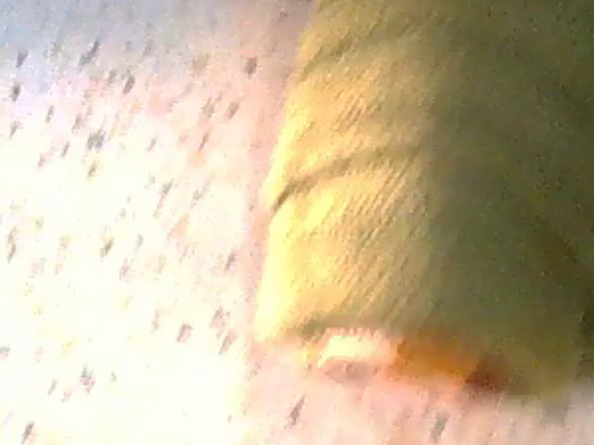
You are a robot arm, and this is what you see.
Question: distance camera pixel 241,78
Answer: approximately 15.5 cm

Question: Given the half-rolled olive-green sock at 453,146 and pixel 118,332, return the one farther from the camera.
Answer: pixel 118,332

Question: camera to pixel 426,185 distance pls
Answer: approximately 8.8 cm

Question: Tell me the distance from the camera to pixel 14,58.
Answer: approximately 18.0 cm

Question: Can you tell if pixel 565,116 is more than 5.5 cm away from the camera? Return a boolean.
Answer: true

Question: depth from camera for pixel 287,221
Answer: approximately 10.1 cm

